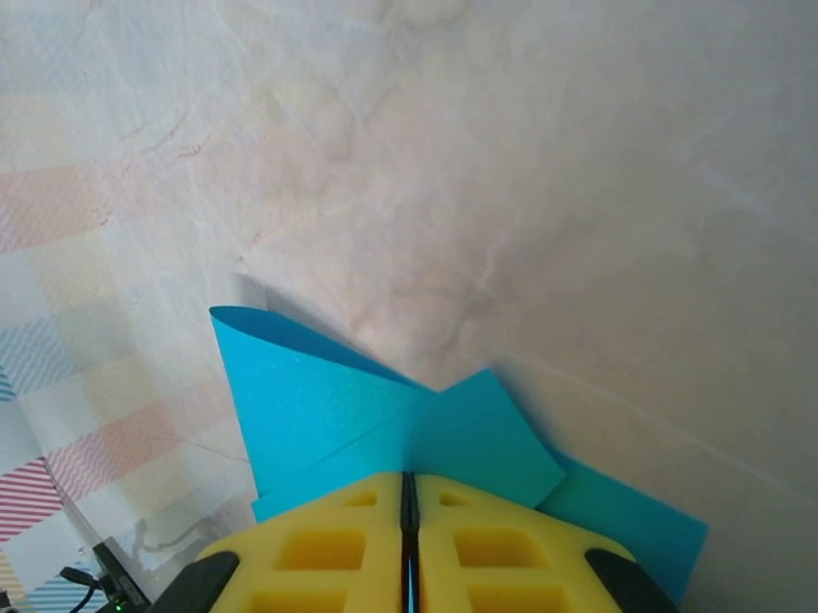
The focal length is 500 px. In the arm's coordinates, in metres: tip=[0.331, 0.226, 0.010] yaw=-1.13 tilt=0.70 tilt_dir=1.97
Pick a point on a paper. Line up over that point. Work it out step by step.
Paper: at (334, 409)
Where the gripper would land: (415, 493)
Gap right in the picture ≈ -0.018 m
Gap up in the picture ≈ 0.013 m
Picture right, in the arm's axes = (cos(yaw), sin(yaw)) = (cos(-1.13), sin(-1.13)) = (0.427, -0.904)
Picture up, in the arm's axes = (-sin(yaw), cos(yaw)) = (0.904, 0.427)
Move = gap right × picture right + gap up × picture up = -0.018 × (0.427, -0.904) + 0.013 × (0.904, 0.427) = (0.004, 0.022) m
Target = tip + move = (0.331, 0.226) + (0.004, 0.022) = (0.335, 0.248) m
Length of the move = √(0.004² + 0.022²) = 0.022 m
Lined up before moving (within 0.02 m)? 0.022 ≥ 0.02, so no
